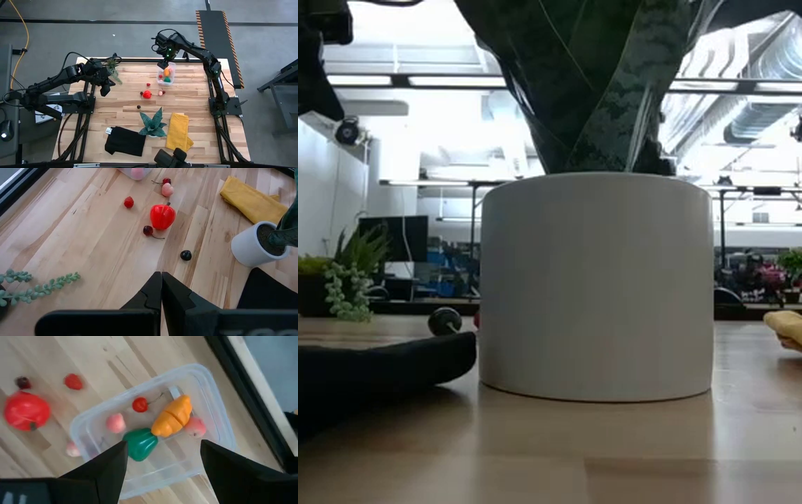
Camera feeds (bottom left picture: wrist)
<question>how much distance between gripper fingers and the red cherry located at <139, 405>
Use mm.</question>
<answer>The fingertips are 128 mm from the red cherry located at <139, 405>.</answer>
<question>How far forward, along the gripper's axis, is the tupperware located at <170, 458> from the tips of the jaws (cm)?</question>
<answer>About 13.5 cm, forward only.</answer>
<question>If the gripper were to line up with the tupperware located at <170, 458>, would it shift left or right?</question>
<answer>Should be right.</answer>
